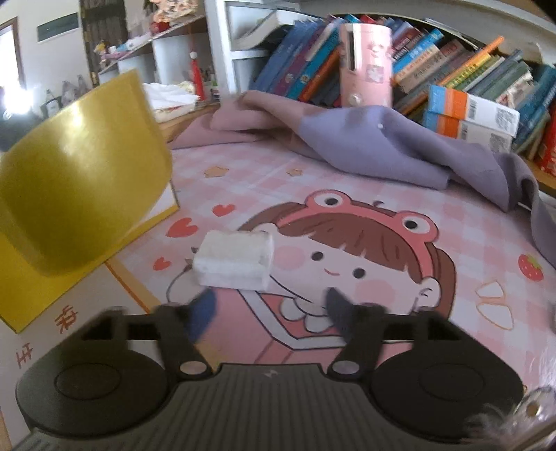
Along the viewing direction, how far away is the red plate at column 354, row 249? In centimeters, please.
I can't find the red plate in this picture.
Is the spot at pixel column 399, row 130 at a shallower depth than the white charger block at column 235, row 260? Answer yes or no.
No.
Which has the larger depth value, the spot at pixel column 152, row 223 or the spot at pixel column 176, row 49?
The spot at pixel column 176, row 49 is further away.
